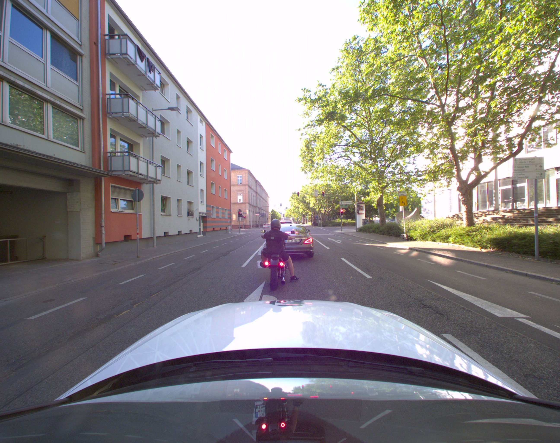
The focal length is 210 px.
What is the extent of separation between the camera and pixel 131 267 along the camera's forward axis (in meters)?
7.94

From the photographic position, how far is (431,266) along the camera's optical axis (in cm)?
702

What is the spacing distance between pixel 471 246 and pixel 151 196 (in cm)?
1784

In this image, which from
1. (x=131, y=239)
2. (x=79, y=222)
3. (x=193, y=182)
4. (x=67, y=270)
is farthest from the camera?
(x=193, y=182)

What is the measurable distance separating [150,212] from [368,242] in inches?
575

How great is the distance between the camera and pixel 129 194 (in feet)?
38.6

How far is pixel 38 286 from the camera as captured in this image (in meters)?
5.54

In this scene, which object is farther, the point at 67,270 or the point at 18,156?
the point at 67,270

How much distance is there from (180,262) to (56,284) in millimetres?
3423

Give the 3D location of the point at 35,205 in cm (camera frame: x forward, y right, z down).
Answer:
(911, -1082, -64)

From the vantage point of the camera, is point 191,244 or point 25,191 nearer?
point 25,191

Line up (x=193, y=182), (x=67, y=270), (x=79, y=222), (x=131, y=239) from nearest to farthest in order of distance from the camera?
(x=67, y=270), (x=79, y=222), (x=131, y=239), (x=193, y=182)

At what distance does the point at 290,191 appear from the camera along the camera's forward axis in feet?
248

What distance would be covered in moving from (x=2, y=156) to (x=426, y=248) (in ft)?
55.2

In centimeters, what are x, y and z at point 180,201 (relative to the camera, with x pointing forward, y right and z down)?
(1701, -838, -154)

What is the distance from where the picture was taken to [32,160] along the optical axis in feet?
21.7

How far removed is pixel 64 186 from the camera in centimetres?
880

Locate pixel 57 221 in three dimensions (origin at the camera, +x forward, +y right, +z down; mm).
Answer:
(9056, -9802, 55)

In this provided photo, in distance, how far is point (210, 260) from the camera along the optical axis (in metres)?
8.84

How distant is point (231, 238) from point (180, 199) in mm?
6724

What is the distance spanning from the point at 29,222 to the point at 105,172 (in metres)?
4.02

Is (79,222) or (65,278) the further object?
(79,222)

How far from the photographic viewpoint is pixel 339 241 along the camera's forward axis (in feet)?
51.1
